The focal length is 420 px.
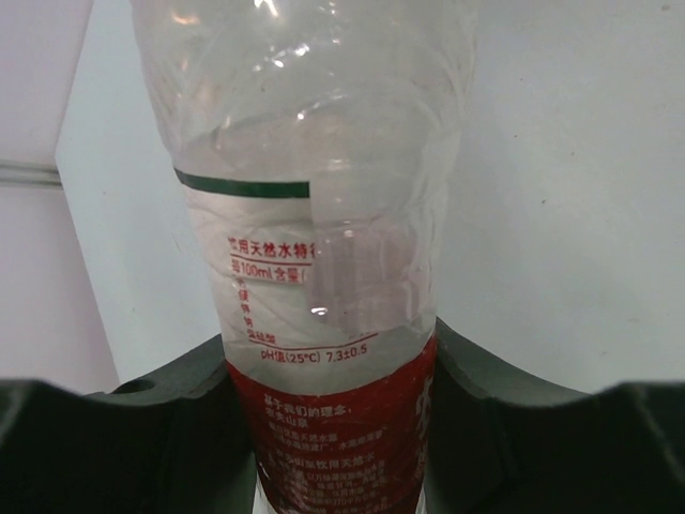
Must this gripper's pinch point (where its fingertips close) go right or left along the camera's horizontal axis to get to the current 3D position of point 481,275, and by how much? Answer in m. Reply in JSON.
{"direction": "right", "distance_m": 0.070}

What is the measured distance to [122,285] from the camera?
0.526 meters

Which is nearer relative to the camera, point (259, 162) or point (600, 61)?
point (259, 162)

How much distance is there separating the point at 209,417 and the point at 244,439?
26 mm

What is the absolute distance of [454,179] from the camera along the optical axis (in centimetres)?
22.1

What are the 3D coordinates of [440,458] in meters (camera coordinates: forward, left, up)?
(0.087, -0.020, -0.042)

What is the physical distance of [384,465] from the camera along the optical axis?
8.8 cm

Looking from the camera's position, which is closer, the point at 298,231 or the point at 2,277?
the point at 298,231

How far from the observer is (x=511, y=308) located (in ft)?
0.665

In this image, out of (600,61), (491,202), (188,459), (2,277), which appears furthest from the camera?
(2,277)

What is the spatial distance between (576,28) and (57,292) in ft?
2.322

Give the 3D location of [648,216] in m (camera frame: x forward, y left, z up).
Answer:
(0.165, -0.121, 0.017)

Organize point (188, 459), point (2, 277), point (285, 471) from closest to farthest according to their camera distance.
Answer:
1. point (188, 459)
2. point (285, 471)
3. point (2, 277)

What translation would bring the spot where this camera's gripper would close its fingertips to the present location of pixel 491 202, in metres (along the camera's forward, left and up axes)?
(0.058, -0.074, 0.046)

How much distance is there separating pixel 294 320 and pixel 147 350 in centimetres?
47.8

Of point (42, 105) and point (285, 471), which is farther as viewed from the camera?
point (42, 105)

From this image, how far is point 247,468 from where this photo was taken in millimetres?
96

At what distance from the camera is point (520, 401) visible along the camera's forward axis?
64 mm

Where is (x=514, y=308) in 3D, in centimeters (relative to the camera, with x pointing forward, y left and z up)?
(20.2, -8.1, -2.4)

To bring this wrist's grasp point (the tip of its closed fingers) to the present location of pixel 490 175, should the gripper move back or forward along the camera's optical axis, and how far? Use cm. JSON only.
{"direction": "forward", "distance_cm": 5.8}

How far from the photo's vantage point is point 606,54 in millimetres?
173

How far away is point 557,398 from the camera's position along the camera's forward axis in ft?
0.214

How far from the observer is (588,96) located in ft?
0.584

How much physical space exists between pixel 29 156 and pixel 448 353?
82.1 centimetres

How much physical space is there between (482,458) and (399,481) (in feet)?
0.126

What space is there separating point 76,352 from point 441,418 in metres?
0.648

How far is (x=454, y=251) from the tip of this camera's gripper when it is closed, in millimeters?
96
